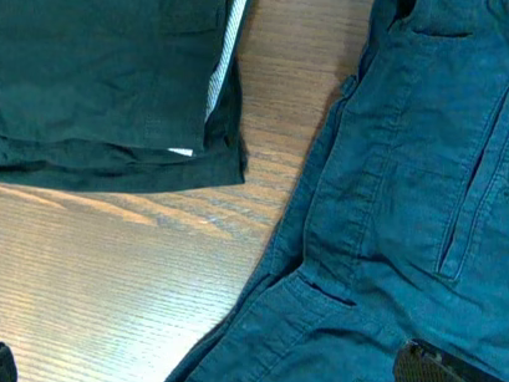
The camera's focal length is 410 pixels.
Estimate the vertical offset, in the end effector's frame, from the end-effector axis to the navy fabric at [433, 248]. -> Down by 71 millimeters
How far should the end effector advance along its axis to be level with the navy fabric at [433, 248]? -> Roughly 177 millimeters
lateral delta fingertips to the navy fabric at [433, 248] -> Right by 162 millimeters
